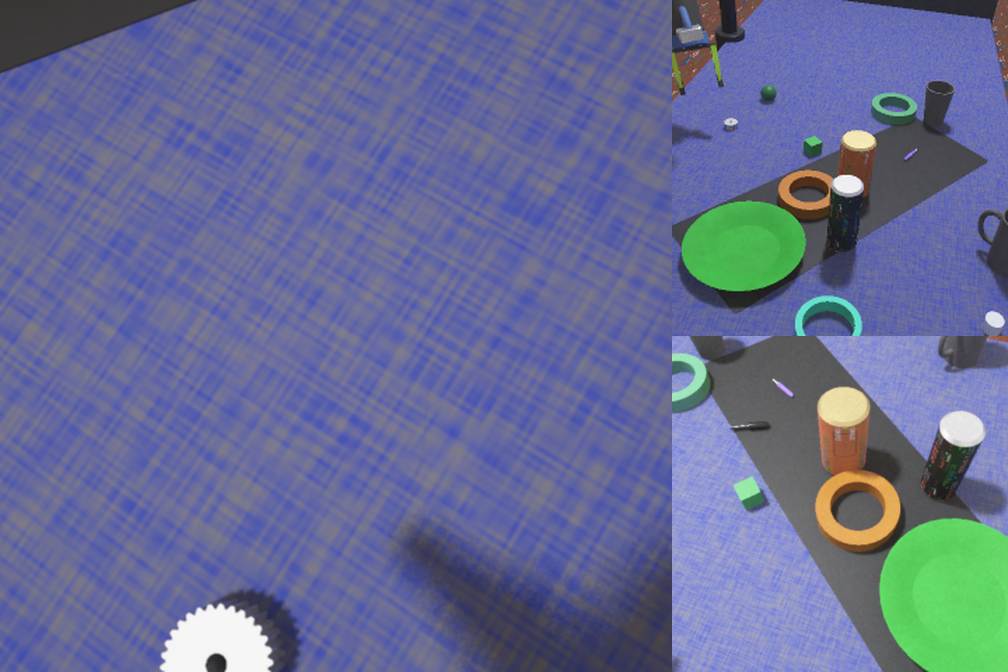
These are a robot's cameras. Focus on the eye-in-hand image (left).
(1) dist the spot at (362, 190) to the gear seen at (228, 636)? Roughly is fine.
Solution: around 14 cm
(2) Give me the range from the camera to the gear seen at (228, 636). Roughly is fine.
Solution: around 21 cm
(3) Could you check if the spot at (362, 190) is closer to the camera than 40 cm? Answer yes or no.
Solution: yes
